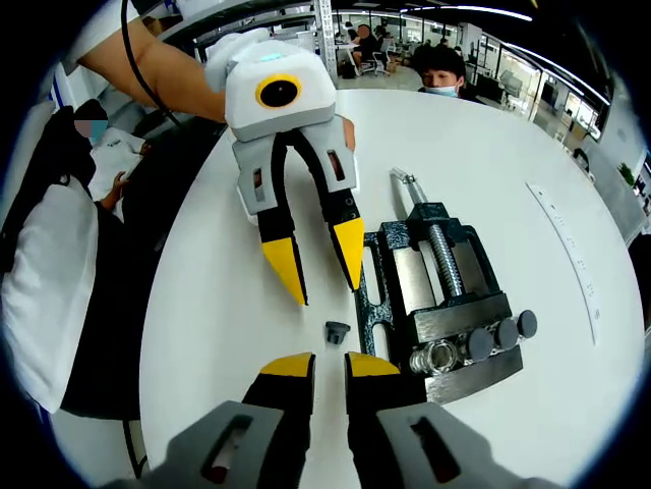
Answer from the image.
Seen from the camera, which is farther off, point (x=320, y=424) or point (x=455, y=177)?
Point (x=455, y=177)
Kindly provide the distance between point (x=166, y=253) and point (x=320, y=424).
Roughly 0.259 metres
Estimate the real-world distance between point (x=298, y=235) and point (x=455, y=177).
Roughly 0.222 metres
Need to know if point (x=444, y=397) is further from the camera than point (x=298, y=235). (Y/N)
N
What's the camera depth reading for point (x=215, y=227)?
Roughly 0.232 metres
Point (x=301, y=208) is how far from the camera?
Roughly 0.233 metres
